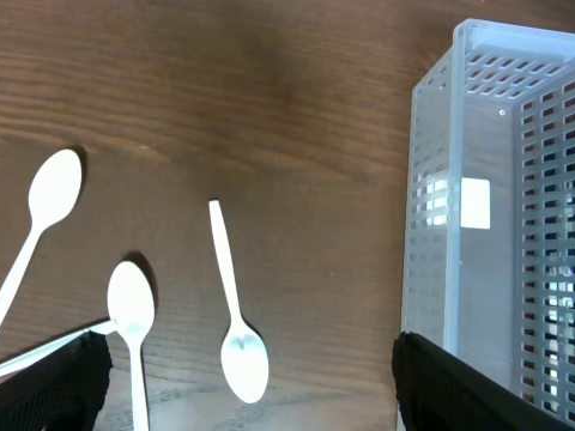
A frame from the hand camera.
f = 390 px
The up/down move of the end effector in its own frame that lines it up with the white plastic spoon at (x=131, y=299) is 12.5cm down.
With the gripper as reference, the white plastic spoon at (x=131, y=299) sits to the left.
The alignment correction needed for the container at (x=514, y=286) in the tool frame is 24.0cm right and 13.7cm down.
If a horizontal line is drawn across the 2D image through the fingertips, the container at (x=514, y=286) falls above it.
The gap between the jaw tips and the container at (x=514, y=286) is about 34.9cm.
